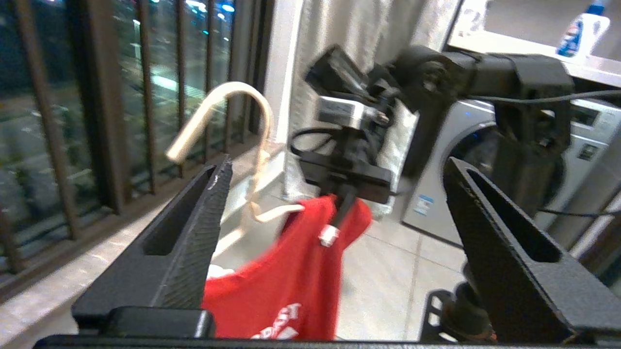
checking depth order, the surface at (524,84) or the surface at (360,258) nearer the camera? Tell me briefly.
Pretty sure it's the surface at (524,84).
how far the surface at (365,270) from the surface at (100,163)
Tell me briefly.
approx 1064 mm
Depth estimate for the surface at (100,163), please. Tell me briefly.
About 823 mm.
